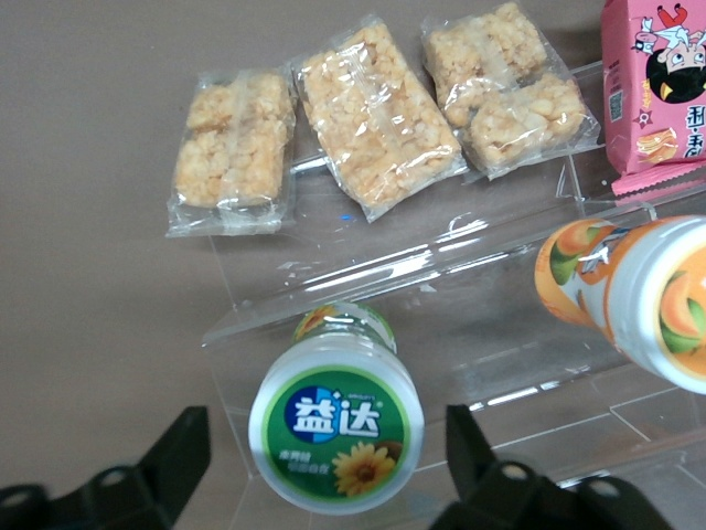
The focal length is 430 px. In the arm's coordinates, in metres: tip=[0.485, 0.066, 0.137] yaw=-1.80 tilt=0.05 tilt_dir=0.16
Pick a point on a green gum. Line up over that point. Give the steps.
Green gum: at (335, 420)
Spot straight below the gripper: (331, 411)
Error right in the image ≈ 0.004 m
Error up in the image ≈ 0.008 m, after correcting for the viewing angle (in raw pixels, the point is below the landing spot)
Image right, in the arm's axes = (cos(yaw), sin(yaw)) = (cos(-1.80), sin(-1.80)) = (-0.227, -0.974)
Image up, in the arm's axes = (-sin(yaw), cos(yaw)) = (0.974, -0.227)
Move = error right × image right + error up × image up = 0.004 × (-0.227, -0.974) + 0.008 × (0.974, -0.227) = (0.007, -0.006) m
Target = tip + move = (0.485, 0.066) + (0.007, -0.006) = (0.492, 0.060) m
Distance to move = √(0.007² + (-0.006)²) = 0.009 m
Lined up before moving (within 0.02 m)? 0.009 < 0.02, so yes
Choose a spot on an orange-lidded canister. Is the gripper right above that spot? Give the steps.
Orange-lidded canister: at (645, 297)
Spot straight below the gripper: (331, 411)
Error right in the image ≈ 0.099 m
Error up in the image ≈ 0.044 m
Image right, in the arm's axes = (cos(yaw), sin(yaw)) = (cos(-1.80), sin(-1.80)) = (-0.227, -0.974)
Image up, in the arm's axes = (-sin(yaw), cos(yaw)) = (0.974, -0.227)
Move = error right × image right + error up × image up = 0.099 × (-0.227, -0.974) + 0.044 × (0.974, -0.227) = (0.020, -0.106) m
Target = tip + move = (0.485, 0.066) + (0.020, -0.106) = (0.505, -0.040) m
Distance to move = √(0.020² + (-0.106)²) = 0.108 m
Lined up (within 0.02 m)? 0.108 ≥ 0.02, so no
